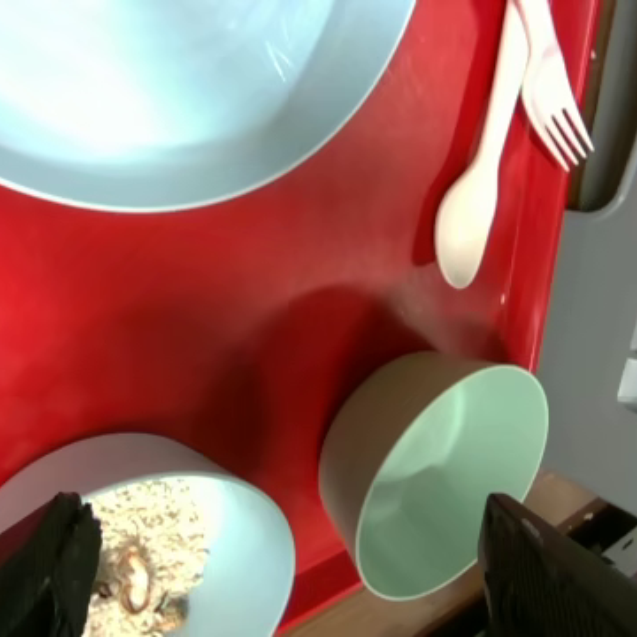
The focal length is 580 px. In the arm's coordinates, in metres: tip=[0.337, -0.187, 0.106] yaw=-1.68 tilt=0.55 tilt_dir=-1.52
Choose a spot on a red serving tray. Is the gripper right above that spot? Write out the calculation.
Red serving tray: pixel (195, 326)
Going straight down, the gripper lands at: (105, 311)
Error right in the image: about 0.031 m
Error up in the image: about -0.012 m
Image right, in the arm's axes = (cos(yaw), sin(yaw)) = (cos(-1.68), sin(-1.68)) = (-0.109, -0.994)
Image up, in the arm's axes = (-sin(yaw), cos(yaw)) = (0.994, -0.109)
Move = error right * image right + error up * image up = 0.031 * (-0.109, -0.994) + (-0.012) * (0.994, -0.109) = (-0.015, -0.030) m
New position = tip + move = (0.337, -0.187) + (-0.015, -0.030) = (0.322, -0.217) m
Distance to move = sqrt((-0.015)^2 + (-0.030)^2) = 0.034 m
Lined up (within 0.02 m)? 0.034 >= 0.02, so no
